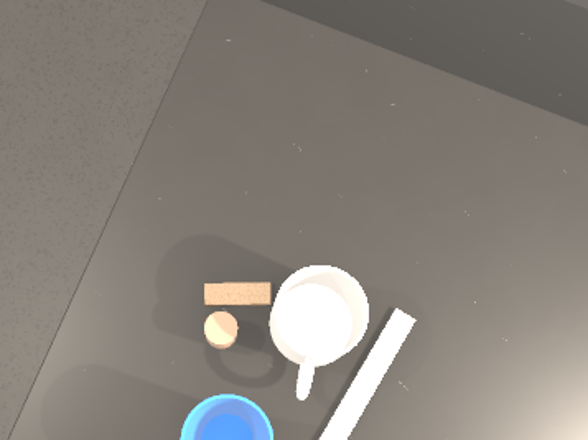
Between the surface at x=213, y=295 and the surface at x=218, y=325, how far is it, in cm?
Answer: 5.1
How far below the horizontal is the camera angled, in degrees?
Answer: 77
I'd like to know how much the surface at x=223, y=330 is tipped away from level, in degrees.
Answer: 1
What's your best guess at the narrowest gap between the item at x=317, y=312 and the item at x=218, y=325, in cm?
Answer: 3.4
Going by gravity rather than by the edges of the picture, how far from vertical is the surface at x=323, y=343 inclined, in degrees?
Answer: 90
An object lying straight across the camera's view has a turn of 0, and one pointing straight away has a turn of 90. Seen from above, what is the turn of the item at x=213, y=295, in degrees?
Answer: 2
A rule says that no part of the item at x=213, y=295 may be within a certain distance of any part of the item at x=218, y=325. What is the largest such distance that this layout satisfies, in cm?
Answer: 1.1
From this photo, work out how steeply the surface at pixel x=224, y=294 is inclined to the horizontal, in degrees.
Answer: 0
